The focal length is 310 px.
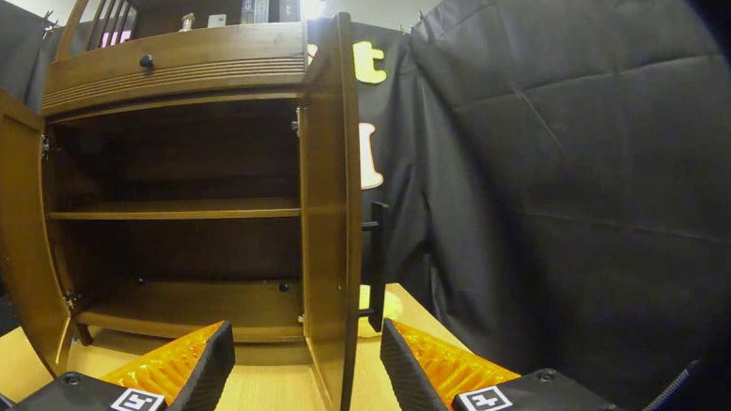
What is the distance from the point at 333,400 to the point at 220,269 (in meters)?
0.605

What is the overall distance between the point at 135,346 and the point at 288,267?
0.481 m

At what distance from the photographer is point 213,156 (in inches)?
26.15

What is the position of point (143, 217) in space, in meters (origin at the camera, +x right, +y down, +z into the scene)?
(-0.357, 0.024, 0.392)

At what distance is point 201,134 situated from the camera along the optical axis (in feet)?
2.118

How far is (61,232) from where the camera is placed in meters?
0.376

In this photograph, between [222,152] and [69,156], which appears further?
[222,152]

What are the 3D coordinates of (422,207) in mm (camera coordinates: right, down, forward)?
(239, 12, 1245)

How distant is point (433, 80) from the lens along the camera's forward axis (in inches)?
45.23

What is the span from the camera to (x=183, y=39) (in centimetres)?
37.5

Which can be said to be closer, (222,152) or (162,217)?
(162,217)

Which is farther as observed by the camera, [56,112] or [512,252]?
[512,252]

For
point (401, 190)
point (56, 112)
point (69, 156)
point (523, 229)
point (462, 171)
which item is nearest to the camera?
point (56, 112)

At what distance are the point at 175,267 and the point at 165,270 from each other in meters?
0.035

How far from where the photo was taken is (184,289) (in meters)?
0.658

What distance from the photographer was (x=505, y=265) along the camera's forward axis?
900 mm

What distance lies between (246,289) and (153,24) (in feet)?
2.940

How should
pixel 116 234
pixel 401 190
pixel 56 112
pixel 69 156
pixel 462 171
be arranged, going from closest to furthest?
1. pixel 56 112
2. pixel 69 156
3. pixel 116 234
4. pixel 462 171
5. pixel 401 190

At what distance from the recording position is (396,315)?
67.6 cm

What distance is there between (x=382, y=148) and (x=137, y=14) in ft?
3.602

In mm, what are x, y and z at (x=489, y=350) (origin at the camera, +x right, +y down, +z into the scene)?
(469, 571, 891)

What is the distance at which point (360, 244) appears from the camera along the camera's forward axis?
0.226m

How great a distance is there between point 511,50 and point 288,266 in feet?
3.164
